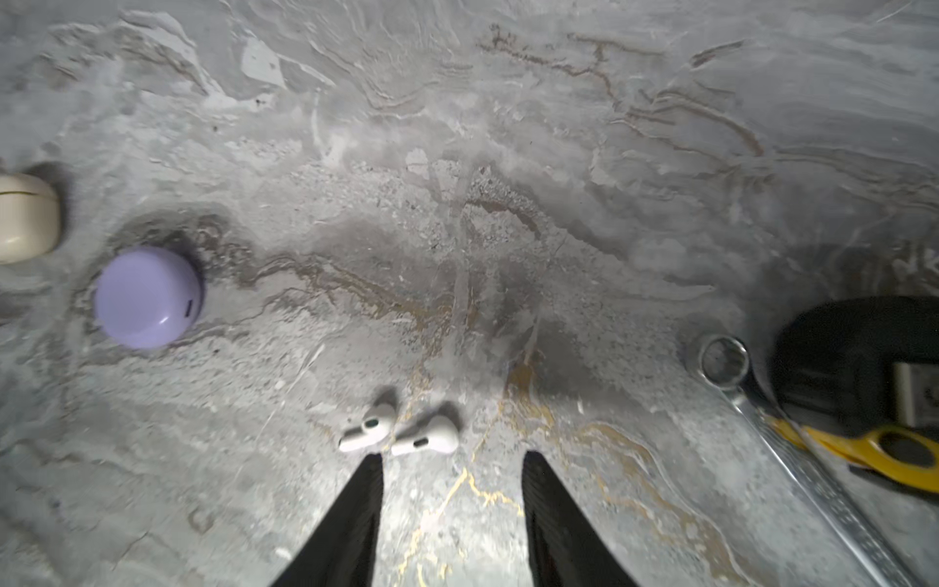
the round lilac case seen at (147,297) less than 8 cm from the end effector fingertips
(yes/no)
No.
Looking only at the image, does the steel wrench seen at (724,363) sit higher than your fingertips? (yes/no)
Yes.
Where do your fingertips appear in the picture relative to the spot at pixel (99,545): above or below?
Above.
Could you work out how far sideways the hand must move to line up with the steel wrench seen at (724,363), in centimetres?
Right by 12.0 cm.
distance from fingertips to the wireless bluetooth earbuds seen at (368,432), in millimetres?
About 66 mm.
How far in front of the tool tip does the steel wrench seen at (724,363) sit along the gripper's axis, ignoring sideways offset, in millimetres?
About 50 mm.
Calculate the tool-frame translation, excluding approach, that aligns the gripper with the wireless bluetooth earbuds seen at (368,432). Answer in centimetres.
Left by 3.6 cm, down by 3.4 cm.
